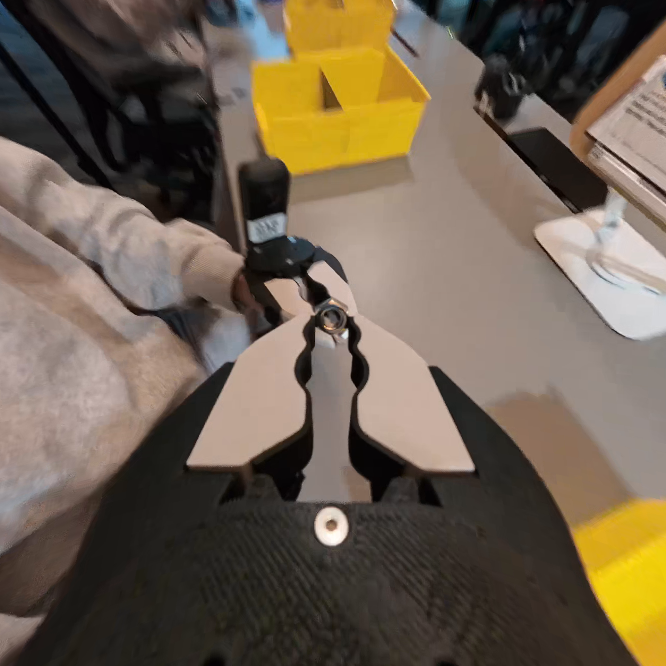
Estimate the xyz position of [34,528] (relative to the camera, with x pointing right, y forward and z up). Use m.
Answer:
(-0.228, 0.213, -0.149)

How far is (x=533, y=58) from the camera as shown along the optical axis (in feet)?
6.38

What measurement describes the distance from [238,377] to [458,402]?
0.221 ft

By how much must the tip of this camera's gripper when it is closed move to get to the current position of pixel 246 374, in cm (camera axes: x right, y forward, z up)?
(-2.8, -5.5, -2.0)

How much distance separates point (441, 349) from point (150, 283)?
15.37 inches

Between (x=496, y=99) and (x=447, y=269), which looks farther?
(x=496, y=99)

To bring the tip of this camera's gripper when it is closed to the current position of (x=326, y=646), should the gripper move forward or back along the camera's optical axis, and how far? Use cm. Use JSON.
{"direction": "back", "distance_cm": 10.7}

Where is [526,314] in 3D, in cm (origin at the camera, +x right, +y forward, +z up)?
(28.0, 40.5, 2.6)

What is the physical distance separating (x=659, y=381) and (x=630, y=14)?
2.04m

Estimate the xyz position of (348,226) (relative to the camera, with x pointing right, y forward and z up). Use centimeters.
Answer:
(2.7, 48.4, 18.4)

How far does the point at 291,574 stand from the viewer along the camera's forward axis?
45mm

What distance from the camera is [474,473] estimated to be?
0.06m

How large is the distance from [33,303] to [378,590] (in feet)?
1.13

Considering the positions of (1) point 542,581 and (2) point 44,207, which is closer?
(1) point 542,581

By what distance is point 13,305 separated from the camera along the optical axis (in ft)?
0.75

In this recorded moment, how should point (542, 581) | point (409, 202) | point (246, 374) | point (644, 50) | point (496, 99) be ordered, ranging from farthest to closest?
point (496, 99), point (409, 202), point (644, 50), point (246, 374), point (542, 581)

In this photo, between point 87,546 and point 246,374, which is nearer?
point 87,546

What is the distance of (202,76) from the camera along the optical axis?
868mm

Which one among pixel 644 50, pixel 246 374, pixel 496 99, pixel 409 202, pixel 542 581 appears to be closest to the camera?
pixel 542 581

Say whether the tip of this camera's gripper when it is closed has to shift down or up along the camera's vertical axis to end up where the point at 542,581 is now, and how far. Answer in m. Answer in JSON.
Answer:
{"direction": "down", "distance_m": 0.049}

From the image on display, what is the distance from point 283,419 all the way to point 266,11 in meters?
1.47

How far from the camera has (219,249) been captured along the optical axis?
0.35 meters

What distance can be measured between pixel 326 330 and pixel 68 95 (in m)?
3.30

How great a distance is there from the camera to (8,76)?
2.23m

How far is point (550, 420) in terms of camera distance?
33.9cm

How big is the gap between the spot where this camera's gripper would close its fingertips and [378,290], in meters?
0.29

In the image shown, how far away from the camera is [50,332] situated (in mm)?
249
